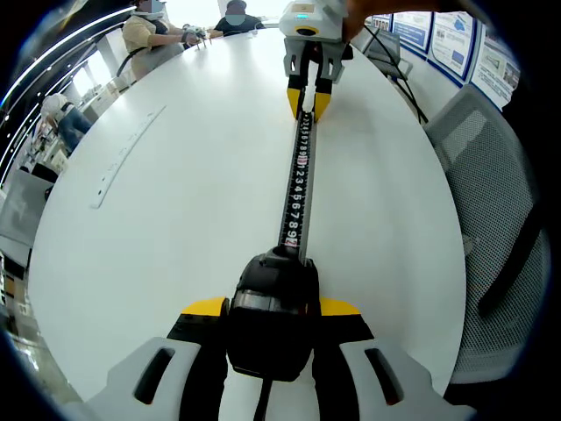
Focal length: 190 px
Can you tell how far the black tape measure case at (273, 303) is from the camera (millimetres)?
70 millimetres
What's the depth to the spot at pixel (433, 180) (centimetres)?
19.8 centimetres
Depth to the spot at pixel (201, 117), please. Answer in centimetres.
30.0 centimetres
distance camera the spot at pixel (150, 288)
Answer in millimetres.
166 millimetres
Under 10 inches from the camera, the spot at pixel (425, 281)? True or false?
True
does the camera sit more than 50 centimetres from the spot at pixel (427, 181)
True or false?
False
